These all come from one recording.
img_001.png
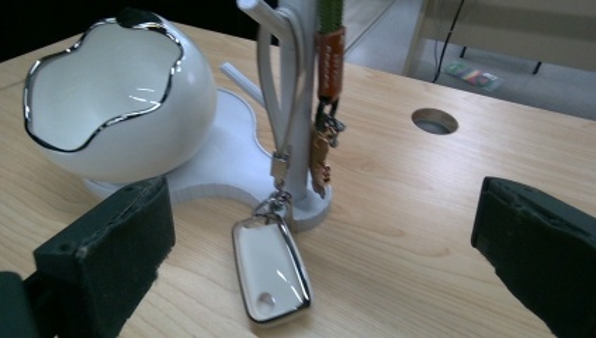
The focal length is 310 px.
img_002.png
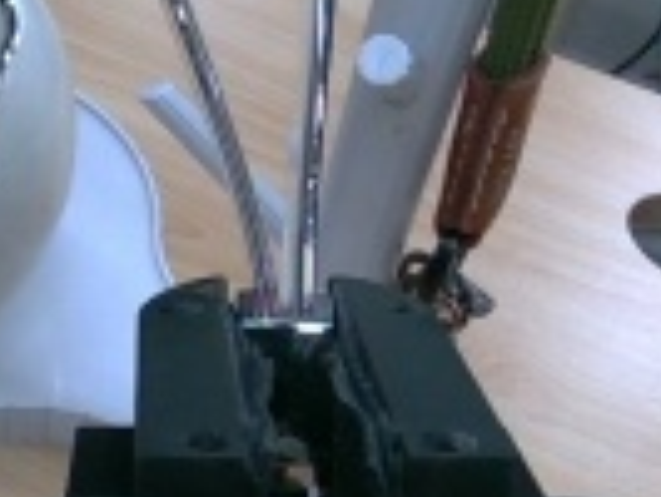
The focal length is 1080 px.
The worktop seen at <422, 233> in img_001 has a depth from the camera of 23.1 centimeters.
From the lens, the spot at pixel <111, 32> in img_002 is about 42.4 centimeters away.
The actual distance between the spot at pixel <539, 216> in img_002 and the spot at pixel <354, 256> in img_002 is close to 18.3 centimeters.
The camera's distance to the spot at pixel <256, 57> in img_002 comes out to 43.0 centimeters.
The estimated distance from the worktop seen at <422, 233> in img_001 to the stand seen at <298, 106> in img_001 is 13.7 centimeters.
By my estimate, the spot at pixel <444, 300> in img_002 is 23.1 centimeters from the camera.
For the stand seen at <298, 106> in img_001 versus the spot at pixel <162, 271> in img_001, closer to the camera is the stand seen at <298, 106> in img_001.
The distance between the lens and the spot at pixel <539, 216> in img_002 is 39.4 centimeters.
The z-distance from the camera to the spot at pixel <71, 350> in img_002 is 28.9 centimeters.
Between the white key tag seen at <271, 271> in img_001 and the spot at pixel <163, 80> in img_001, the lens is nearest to the white key tag seen at <271, 271> in img_001.
